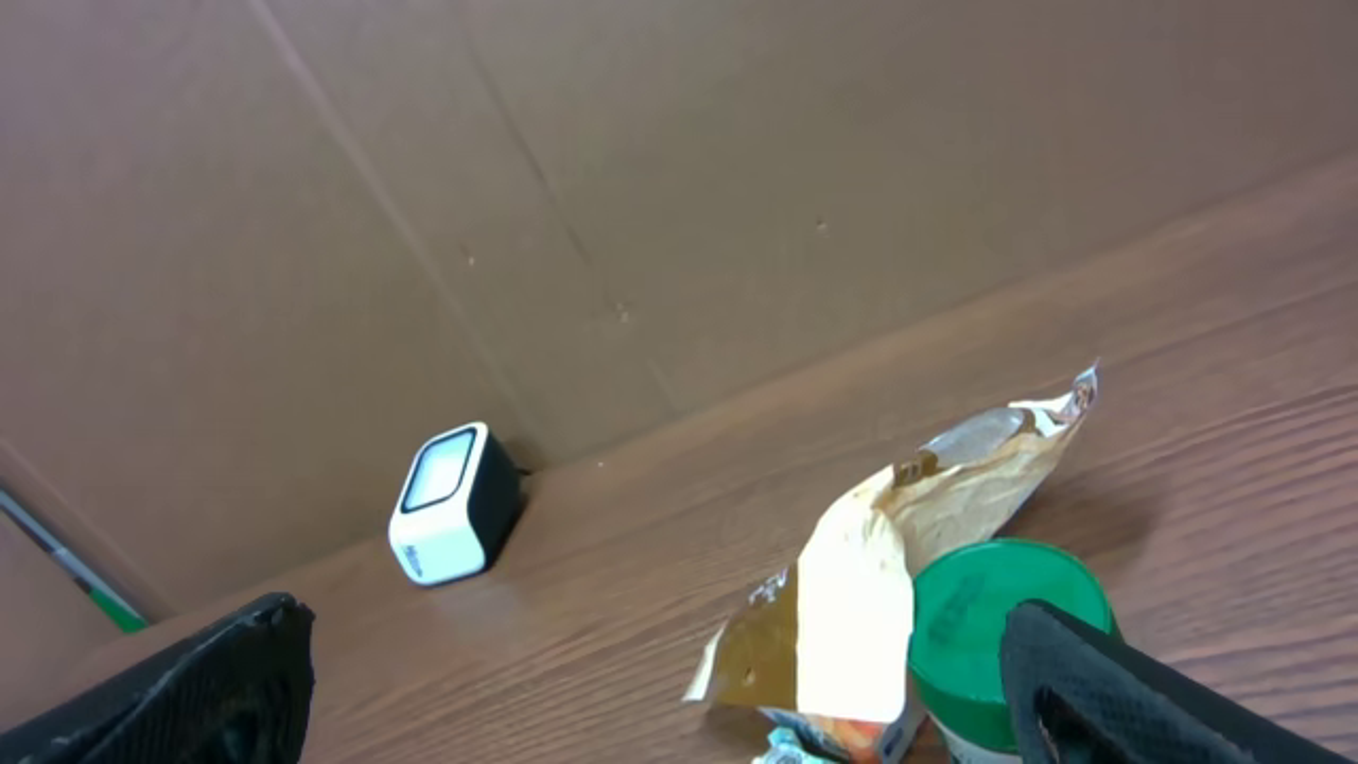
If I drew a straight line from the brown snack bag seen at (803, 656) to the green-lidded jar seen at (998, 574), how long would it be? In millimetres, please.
72mm.
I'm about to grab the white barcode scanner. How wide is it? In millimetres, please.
108mm.
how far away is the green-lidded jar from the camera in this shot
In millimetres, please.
229mm.
